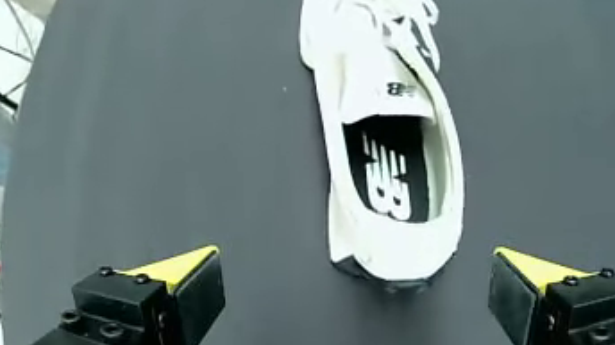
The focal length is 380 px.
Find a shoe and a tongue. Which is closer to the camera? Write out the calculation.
Shoe: at (369, 16), depth ≈ 24.6 cm
Tongue: at (379, 88), depth ≈ 21.1 cm
Compare the depths: 21.1 < 24.6
Answer: tongue
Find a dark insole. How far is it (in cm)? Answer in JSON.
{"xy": [385, 143], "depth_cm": 26.0}
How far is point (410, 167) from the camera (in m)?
0.26
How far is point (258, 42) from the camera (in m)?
0.34
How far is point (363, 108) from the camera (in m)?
0.21
